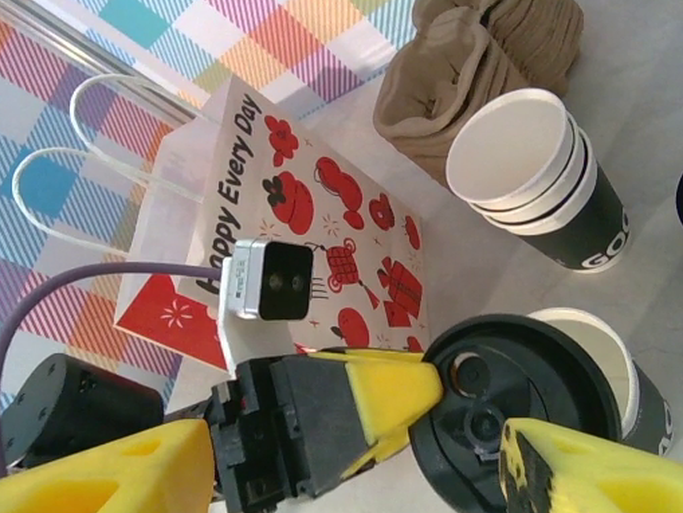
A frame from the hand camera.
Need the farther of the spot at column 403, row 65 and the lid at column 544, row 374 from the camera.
spot at column 403, row 65

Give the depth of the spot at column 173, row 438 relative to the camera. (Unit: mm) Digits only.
82

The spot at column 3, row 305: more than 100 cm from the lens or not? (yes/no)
no

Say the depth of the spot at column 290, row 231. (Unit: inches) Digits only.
16.9

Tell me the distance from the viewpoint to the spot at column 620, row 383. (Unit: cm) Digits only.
27.4

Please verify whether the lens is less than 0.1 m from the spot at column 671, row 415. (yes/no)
no

